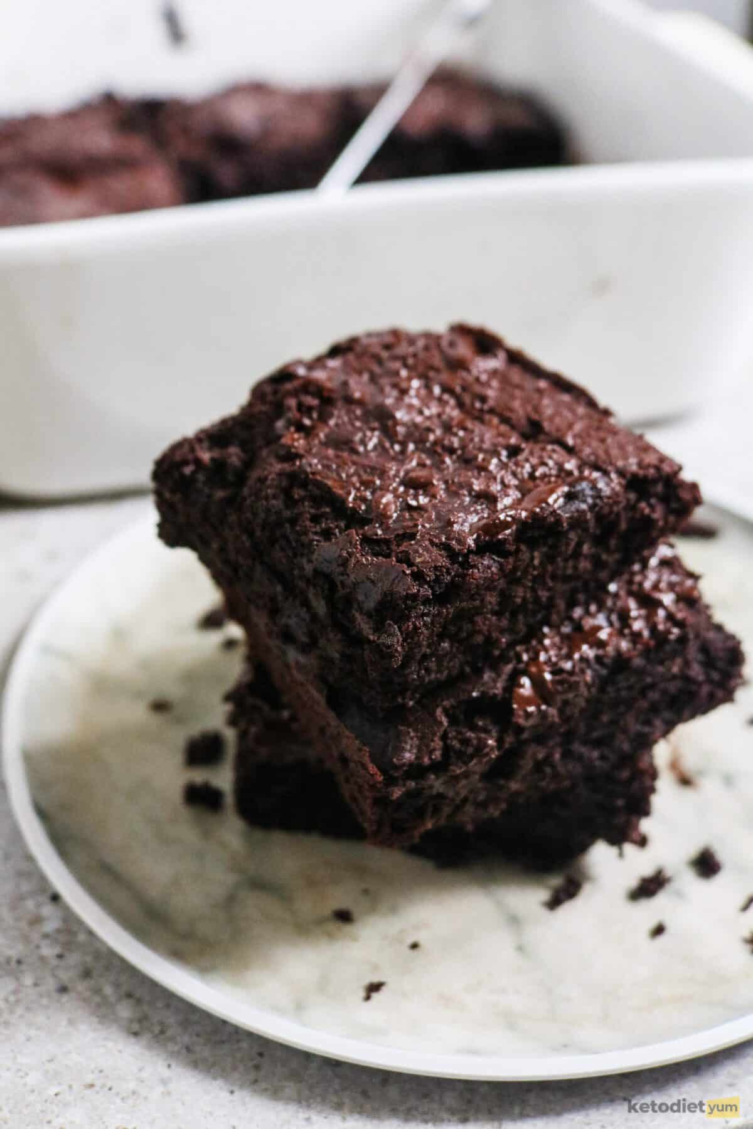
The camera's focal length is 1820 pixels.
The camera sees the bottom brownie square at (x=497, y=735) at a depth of 26 centimeters.
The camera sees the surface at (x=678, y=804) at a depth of 30 centimeters.
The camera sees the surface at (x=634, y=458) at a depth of 27 centimeters.
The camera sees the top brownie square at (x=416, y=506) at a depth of 26 centimeters.
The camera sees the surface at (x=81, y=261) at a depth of 34 centimeters.
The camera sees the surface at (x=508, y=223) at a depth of 36 centimeters.
